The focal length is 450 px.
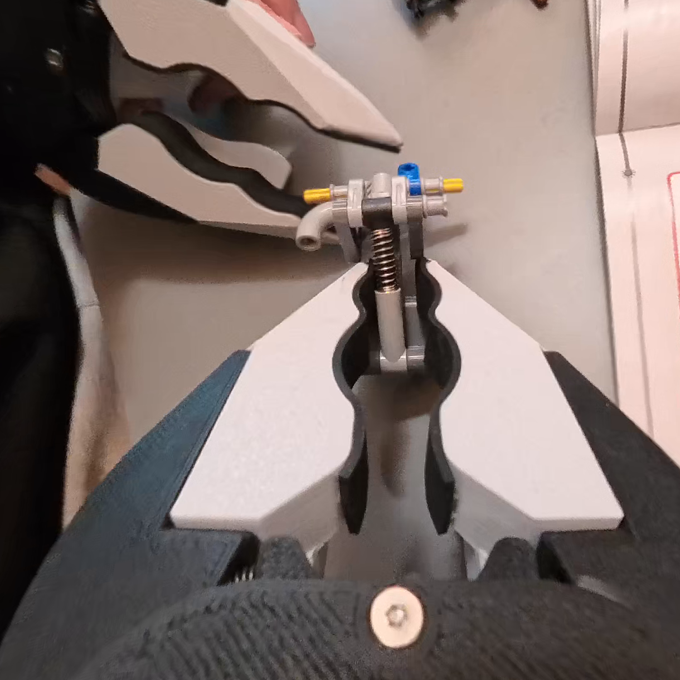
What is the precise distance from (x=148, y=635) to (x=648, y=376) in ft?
0.43

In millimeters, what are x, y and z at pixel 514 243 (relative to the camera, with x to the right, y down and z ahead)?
(64, -35, 153)

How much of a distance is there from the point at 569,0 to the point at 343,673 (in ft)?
0.77

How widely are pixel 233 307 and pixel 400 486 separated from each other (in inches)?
4.12

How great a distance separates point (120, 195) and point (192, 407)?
0.13 meters

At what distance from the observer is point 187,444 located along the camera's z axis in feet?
0.26

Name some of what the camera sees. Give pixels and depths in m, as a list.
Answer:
- small grey suspension assembly (380,215): 0.124 m

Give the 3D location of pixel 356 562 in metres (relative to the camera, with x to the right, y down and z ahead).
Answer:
(0.007, 0.071, 0.151)

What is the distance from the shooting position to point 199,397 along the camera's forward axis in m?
0.09

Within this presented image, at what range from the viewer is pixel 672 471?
0.07 metres

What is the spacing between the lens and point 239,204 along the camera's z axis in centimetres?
16.7

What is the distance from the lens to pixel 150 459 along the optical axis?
0.08 metres

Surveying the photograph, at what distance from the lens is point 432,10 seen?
19.8 cm

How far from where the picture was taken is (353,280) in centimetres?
11.8

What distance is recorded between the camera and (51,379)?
0.855 feet
